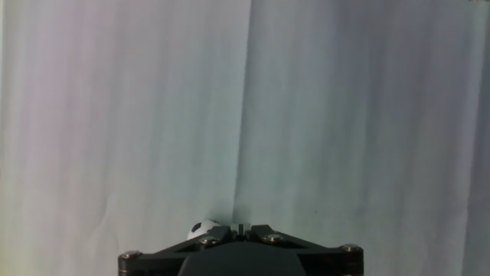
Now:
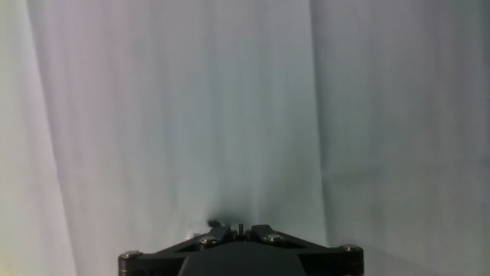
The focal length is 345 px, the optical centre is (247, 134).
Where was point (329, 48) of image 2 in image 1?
[254, 109]
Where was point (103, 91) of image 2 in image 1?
[56, 111]
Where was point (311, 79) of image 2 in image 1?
[236, 130]
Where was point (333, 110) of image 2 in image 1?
[250, 157]
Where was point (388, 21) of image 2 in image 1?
[300, 97]
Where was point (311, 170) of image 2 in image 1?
[226, 203]
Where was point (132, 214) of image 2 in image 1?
[63, 222]
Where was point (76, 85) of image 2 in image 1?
[32, 101]
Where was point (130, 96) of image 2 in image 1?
[80, 119]
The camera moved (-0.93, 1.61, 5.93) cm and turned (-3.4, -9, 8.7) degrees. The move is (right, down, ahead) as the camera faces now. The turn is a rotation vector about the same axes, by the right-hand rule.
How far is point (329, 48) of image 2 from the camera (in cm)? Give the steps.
In image 1: (254, 109)
Lens distortion: small
With the camera's turn undone = (254, 109) rotated by (3.4, 9, -8.7) degrees = (303, 83)
Parallax in y = 83 - 48 = 35 px
Pixels from centre = 83 - 134 = -51 px
Depth = (focal length * move down - pixels from centre * move ahead) / parallax = (345 * 1.61 - (-51) * 5.93) / 35 = (555.45 - (-302.43)) / 35 = 857.88 / 35 = 24.5 cm
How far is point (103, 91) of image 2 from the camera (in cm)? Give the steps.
In image 1: (56, 111)
Lens distortion: small
With the camera's turn undone = (56, 111) rotated by (3.4, 9, -8.7) degrees = (118, 116)
Parallax in y = 116 - 91 = 25 px
Pixels from centre = 116 - 134 = -18 px
Depth = (focal length * move down - pixels from centre * move ahead) / parallax = (345 * 1.61 - (-18) * 5.93) / 25 = (555.45 - (-106.74)) / 25 = 662.19 / 25 = 26.5 cm
